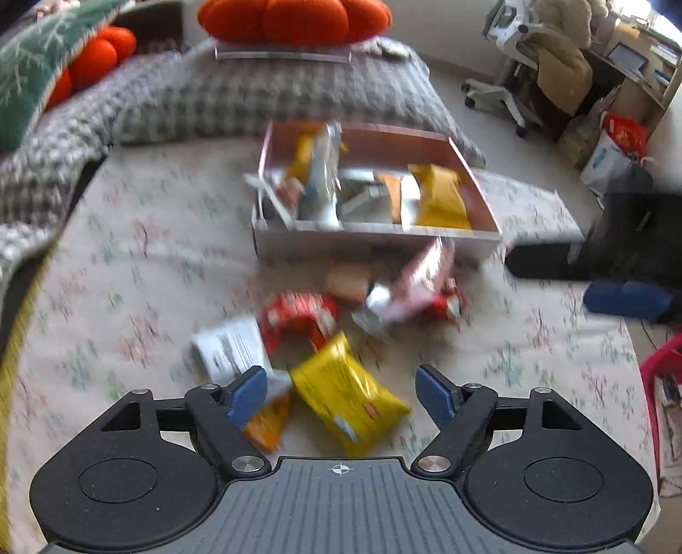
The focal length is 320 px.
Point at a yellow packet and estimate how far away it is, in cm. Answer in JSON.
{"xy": [358, 410], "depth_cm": 20.3}
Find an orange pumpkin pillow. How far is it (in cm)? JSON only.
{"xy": [339, 21], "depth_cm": 36.0}
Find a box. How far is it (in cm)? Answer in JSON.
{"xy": [384, 148], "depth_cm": 39.5}
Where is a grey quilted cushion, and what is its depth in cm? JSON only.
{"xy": [204, 96], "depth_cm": 35.2}
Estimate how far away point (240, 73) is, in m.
0.367
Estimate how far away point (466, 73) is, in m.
1.687
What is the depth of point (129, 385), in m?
0.210
